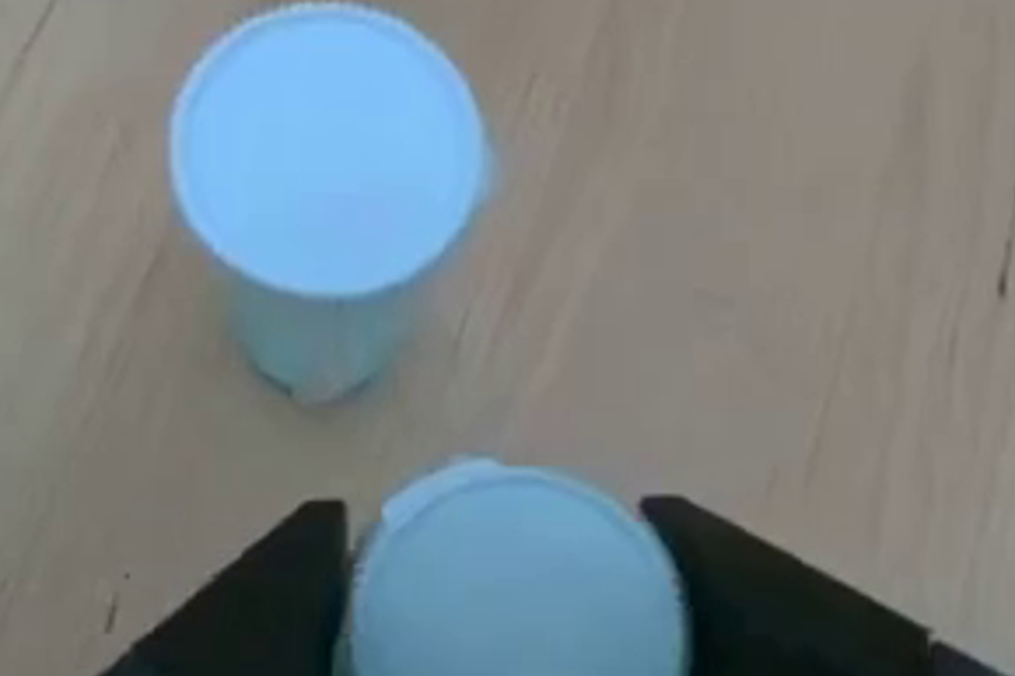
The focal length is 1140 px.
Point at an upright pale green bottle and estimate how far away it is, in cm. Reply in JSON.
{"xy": [512, 635], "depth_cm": 8.6}
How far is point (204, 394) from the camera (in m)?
0.151
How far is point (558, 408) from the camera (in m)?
0.153
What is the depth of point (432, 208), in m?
0.094
